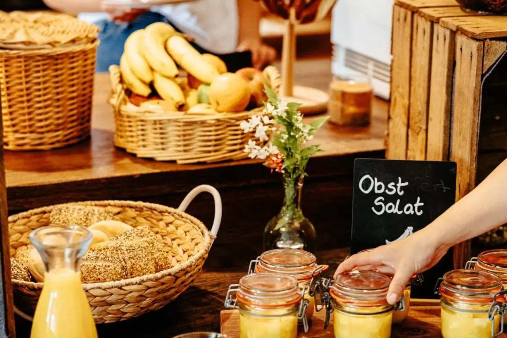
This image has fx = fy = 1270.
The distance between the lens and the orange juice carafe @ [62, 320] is 1535 millimetres.
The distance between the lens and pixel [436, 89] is 1945 millimetres.
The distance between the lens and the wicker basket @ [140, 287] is 1687 millimetres.
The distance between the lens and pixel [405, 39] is 2027 millimetres.
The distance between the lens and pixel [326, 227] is 2315 millimetres.
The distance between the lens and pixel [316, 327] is 1732 millimetres.
